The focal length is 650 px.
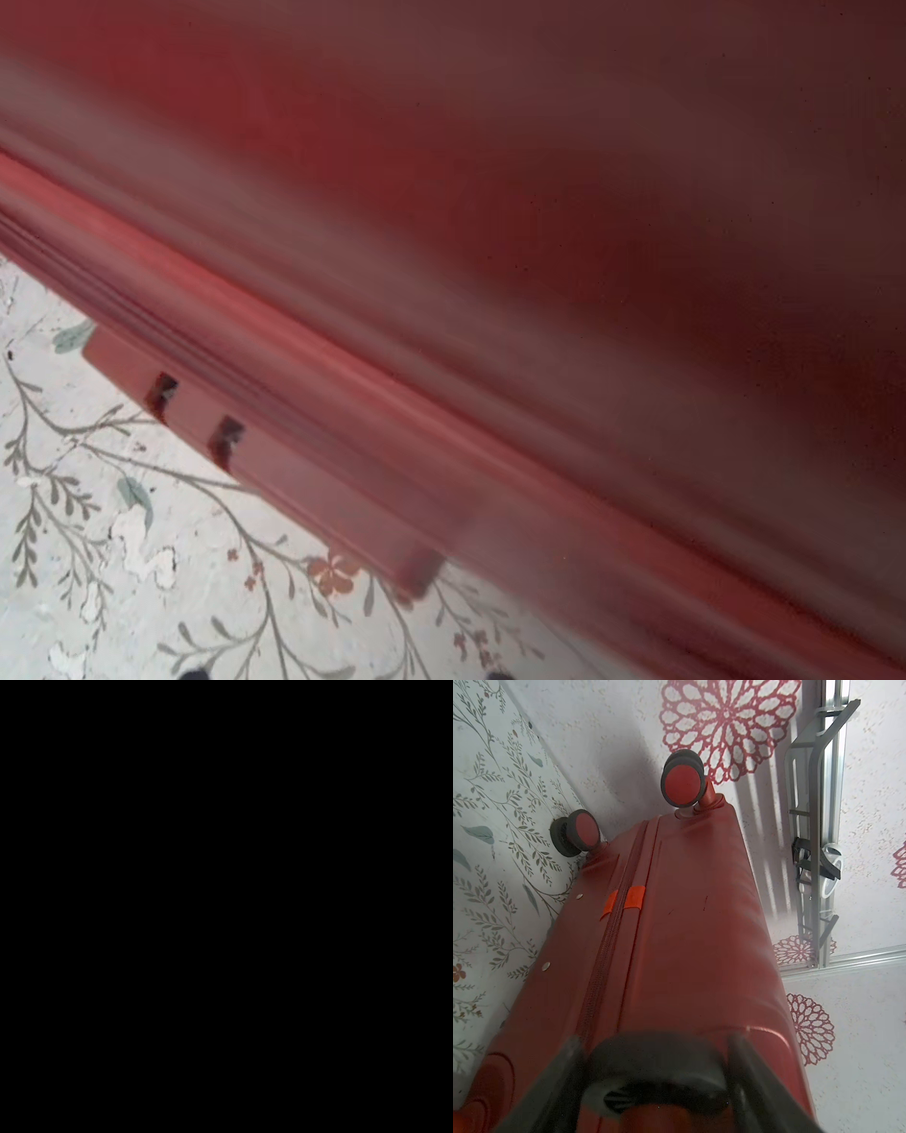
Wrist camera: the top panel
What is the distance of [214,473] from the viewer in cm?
21.2

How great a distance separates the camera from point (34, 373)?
226 mm

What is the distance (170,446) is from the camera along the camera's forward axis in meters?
0.216

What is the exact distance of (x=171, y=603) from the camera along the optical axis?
0.644 ft

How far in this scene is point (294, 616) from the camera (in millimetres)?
196

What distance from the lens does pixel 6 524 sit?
0.205 meters

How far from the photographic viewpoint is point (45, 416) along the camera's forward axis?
0.220 meters

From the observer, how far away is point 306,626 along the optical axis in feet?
0.639

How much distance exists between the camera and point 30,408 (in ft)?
0.725
